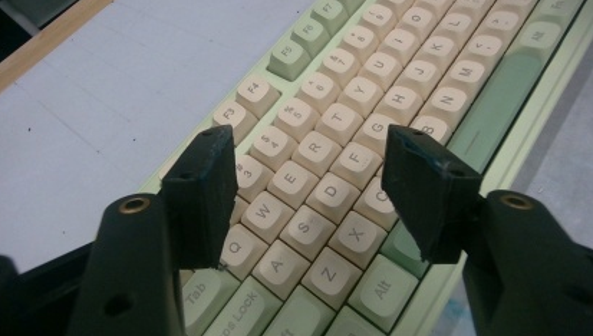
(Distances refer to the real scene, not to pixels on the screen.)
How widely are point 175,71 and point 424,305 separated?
0.228 m

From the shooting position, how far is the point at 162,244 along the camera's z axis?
63 millimetres

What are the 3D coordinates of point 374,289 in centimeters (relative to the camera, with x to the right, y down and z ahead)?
(2.8, 4.4, 11.3)

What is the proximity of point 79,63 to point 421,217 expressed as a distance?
0.315 metres

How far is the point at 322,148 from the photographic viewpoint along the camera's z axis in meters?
0.144

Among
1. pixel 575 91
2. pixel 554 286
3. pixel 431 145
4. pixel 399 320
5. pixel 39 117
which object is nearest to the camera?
pixel 554 286

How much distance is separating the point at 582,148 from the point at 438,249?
4.88 inches

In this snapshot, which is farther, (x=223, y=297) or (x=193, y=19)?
(x=193, y=19)

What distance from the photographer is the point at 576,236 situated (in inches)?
5.19

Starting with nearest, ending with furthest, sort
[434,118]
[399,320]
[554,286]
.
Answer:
[554,286] < [399,320] < [434,118]

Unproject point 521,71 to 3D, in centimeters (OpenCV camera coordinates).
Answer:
(10.4, -4.5, 14.3)

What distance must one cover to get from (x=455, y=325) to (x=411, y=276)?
34 millimetres

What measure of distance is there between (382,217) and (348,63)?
0.082 m

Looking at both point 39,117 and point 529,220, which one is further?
point 39,117

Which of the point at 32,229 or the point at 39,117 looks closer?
the point at 32,229

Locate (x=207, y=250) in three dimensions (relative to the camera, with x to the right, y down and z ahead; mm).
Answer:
(-22, 21, 78)

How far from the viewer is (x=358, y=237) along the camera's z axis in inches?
4.80

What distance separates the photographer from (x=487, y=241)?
70 mm

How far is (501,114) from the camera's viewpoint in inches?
5.32

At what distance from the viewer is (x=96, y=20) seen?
303 mm

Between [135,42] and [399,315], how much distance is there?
290 millimetres

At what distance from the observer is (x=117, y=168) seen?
0.207 meters

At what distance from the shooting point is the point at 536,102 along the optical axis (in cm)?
14.2
